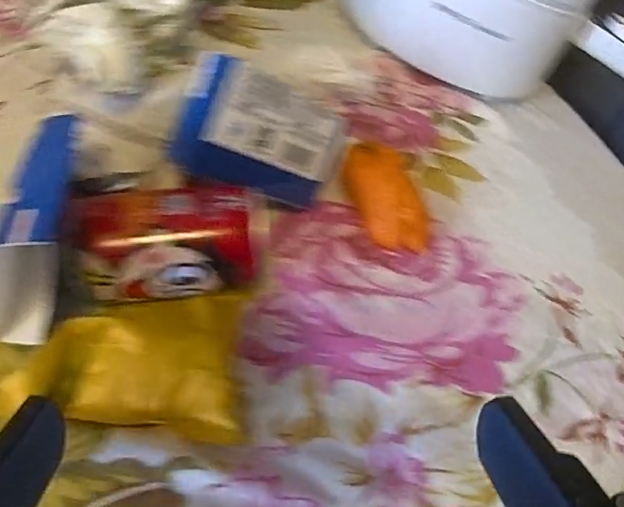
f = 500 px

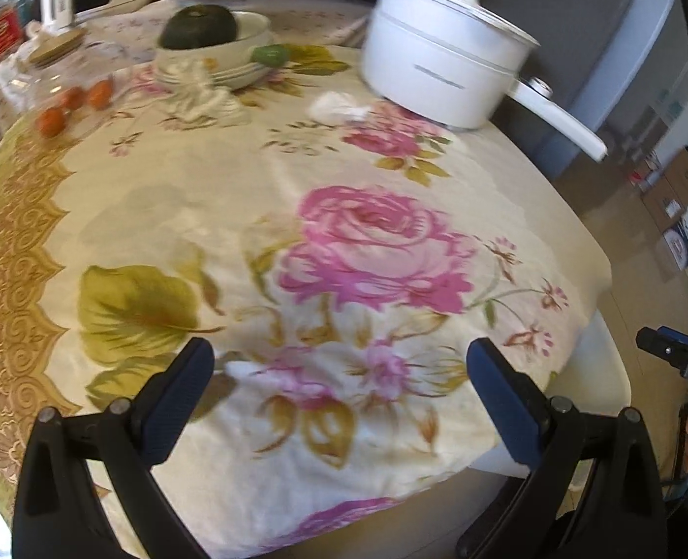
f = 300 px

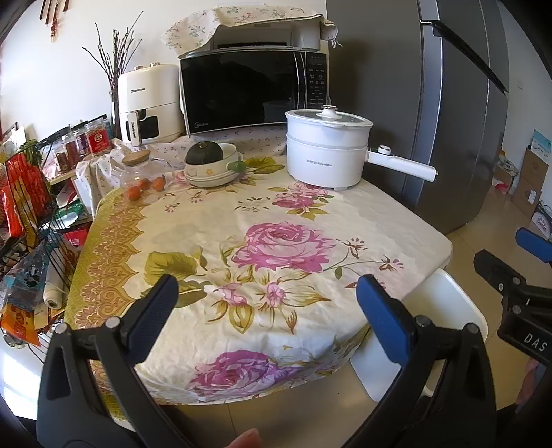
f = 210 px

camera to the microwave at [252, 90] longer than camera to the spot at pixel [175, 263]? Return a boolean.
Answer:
true
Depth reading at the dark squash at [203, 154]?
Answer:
about 51.1 centimeters
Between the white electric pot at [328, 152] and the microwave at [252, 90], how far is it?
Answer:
about 29.8 centimeters
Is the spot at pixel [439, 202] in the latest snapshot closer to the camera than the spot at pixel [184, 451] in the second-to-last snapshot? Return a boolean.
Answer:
false
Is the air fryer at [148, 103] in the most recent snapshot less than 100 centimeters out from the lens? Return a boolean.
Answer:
true
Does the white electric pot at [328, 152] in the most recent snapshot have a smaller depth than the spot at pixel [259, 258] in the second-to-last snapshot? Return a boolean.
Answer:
false
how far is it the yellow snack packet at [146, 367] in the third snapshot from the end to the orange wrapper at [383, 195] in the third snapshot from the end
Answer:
about 16.1 centimeters
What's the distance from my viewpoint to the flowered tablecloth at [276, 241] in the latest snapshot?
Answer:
about 37.4 centimeters
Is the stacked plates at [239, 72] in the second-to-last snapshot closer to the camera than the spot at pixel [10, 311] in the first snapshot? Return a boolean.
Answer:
false
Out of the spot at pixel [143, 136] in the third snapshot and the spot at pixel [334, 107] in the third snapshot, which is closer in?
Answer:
the spot at pixel [334, 107] in the third snapshot
